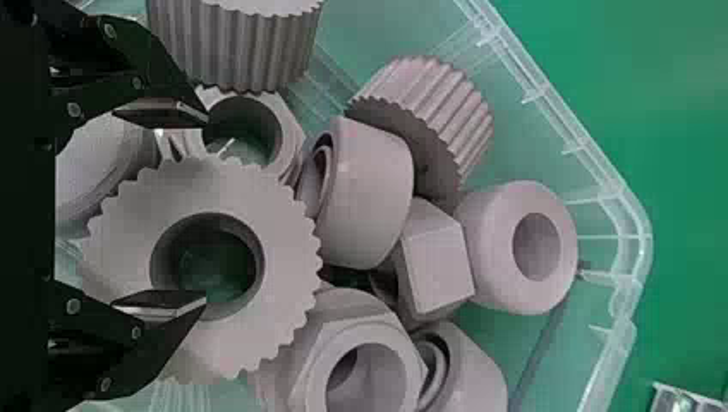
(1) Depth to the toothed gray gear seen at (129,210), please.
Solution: Along the camera's viewing axis, the toothed gray gear seen at (129,210) is 16.2 cm out.
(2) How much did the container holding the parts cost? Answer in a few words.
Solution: Can't tell from the photo.
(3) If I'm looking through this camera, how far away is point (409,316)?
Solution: The depth of point (409,316) is 25.9 cm.
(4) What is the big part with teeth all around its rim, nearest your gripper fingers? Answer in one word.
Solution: Gear
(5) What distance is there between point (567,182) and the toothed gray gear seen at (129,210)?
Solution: The direct distance between point (567,182) and the toothed gray gear seen at (129,210) works out to 27.8 cm.
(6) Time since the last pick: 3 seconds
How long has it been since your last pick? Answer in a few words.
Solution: 3 seconds
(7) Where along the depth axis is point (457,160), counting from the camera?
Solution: Point (457,160) has a depth from the camera of 24.1 cm.
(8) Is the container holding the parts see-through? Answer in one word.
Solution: Yes
